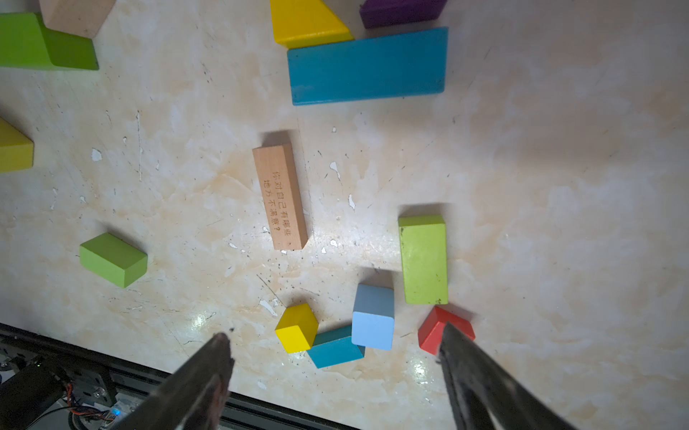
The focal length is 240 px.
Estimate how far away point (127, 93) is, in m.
0.194
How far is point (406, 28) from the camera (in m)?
0.141
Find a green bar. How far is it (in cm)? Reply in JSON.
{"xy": [422, 230], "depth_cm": 16.2}
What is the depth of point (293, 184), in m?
0.179
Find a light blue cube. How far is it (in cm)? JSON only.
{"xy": [374, 302], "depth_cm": 18.6}
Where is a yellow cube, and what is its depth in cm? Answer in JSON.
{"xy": [298, 326], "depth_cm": 20.0}
